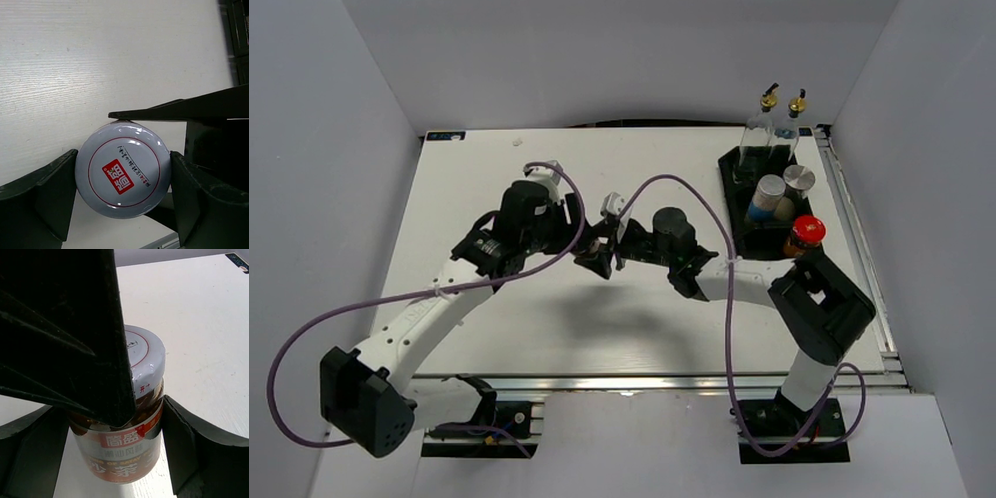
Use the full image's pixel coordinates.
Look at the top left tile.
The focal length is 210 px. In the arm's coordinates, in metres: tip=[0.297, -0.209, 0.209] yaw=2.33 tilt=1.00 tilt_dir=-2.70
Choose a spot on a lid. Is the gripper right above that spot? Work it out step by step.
Lid: at (125, 162)
Where the gripper would land: (124, 155)
Error right in the image ≈ -0.008 m
Error up in the image ≈ -0.003 m
Image right, in the arm's axes = (cos(yaw), sin(yaw)) = (cos(2.33), sin(2.33)) = (-0.688, 0.725)
Image up, in the arm's axes = (-sin(yaw), cos(yaw)) = (-0.725, -0.688)
Move = error right × image right + error up × image up = -0.008 × (-0.688, 0.725) + (-0.003) × (-0.725, -0.688) = (0.008, -0.004) m
New position = tip + move = (0.297, -0.209) + (0.008, -0.004) = (0.305, -0.213) m
Length of the move = √(0.008² + (-0.004)²) = 0.009 m
Lined up (within 0.02 m)? 0.009 < 0.02, so yes
